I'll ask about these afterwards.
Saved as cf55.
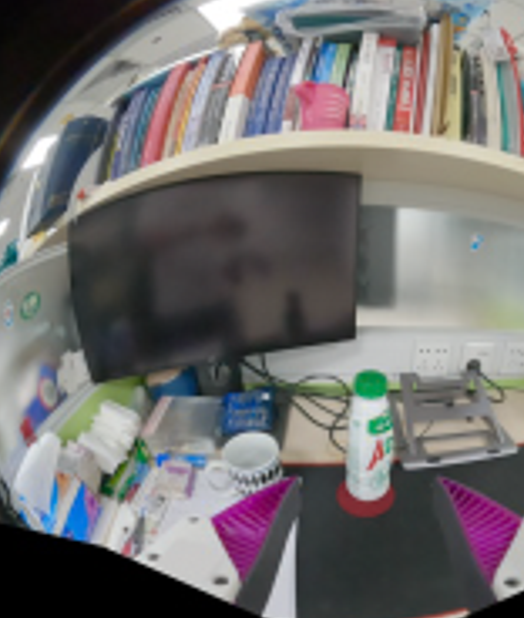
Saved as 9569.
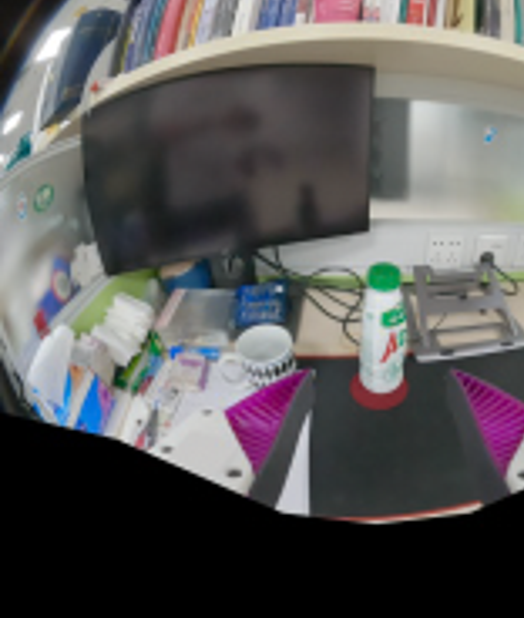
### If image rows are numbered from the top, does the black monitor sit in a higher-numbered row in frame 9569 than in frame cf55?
No

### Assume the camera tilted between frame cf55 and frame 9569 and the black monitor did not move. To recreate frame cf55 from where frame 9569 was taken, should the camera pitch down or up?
Up

